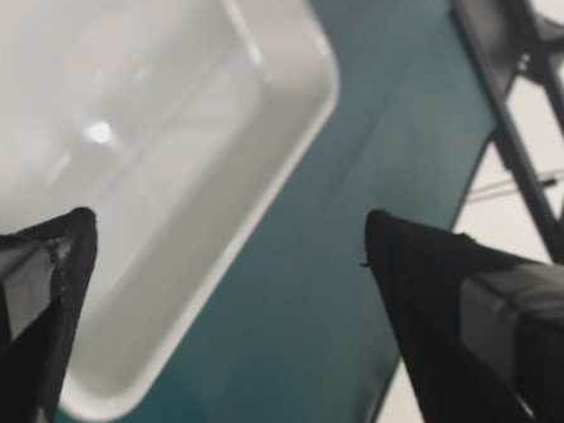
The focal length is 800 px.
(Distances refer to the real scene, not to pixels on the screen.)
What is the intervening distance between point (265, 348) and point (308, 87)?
17.1cm

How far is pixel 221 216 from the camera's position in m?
0.448

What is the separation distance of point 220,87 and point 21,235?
0.370 m

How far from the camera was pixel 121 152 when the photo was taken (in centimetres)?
42.9

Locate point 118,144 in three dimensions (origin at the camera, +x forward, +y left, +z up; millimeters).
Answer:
(428, 88, 36)

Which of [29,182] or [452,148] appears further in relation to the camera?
[452,148]

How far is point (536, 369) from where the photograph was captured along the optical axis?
10.0 cm

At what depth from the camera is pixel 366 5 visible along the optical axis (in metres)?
0.642

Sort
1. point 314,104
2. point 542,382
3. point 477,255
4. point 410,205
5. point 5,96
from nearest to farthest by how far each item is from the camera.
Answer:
point 542,382, point 477,255, point 5,96, point 314,104, point 410,205

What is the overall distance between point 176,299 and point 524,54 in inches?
25.98

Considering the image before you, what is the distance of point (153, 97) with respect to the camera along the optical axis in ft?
1.484

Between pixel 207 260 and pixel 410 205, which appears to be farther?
pixel 410 205

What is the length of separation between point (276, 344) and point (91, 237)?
0.368m

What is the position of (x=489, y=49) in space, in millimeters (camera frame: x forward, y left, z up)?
(844, -217, 170)

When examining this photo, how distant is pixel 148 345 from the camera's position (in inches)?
15.02

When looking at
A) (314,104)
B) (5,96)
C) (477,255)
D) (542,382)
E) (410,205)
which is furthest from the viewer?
(410,205)

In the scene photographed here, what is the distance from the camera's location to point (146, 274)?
0.425 m

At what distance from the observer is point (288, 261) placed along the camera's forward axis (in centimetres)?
53.5

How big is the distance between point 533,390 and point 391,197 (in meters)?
0.551

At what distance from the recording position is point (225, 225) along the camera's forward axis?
1.447 ft

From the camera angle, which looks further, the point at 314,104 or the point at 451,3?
the point at 451,3

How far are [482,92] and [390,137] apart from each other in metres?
0.195

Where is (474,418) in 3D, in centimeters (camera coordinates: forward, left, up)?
(13.1, -3.1, -3.3)
